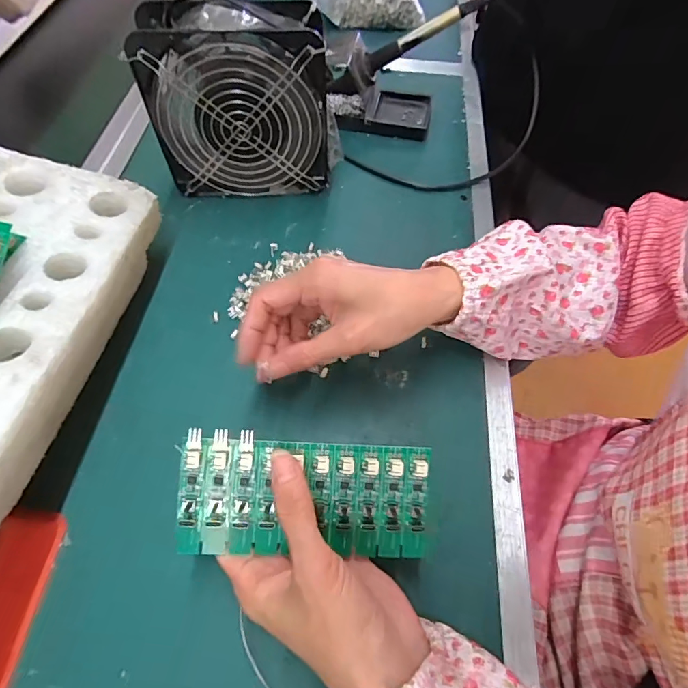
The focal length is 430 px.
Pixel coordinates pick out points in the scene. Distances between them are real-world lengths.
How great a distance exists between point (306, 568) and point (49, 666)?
174 millimetres

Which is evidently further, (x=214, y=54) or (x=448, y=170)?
(x=448, y=170)

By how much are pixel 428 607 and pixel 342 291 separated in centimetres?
20.0

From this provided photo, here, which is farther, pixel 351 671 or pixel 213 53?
pixel 213 53

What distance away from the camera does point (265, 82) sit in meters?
0.348

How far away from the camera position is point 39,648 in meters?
0.250

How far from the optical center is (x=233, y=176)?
0.419m

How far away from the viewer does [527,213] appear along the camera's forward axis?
633 millimetres

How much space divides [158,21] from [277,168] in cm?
14.0

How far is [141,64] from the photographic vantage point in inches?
12.94

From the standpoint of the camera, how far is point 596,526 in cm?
35.4

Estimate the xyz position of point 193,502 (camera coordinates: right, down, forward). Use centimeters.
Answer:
(-8.2, 8.6, 23.7)

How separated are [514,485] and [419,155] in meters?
0.358

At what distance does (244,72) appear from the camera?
34.0cm

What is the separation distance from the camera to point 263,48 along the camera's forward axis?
12.97 inches

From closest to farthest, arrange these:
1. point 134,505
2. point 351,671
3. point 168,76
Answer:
point 351,671 → point 134,505 → point 168,76

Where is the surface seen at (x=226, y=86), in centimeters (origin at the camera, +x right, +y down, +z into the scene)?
(-9.4, -20.6, 34.7)

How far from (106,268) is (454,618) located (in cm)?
32.0

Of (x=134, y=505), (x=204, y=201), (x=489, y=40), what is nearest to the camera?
(x=134, y=505)

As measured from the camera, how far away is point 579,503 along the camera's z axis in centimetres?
38.6

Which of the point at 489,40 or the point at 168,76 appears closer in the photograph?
the point at 168,76

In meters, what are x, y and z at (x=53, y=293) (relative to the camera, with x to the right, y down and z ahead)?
(-0.189, -0.033, 0.283)

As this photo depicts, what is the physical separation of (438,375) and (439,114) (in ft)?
1.135
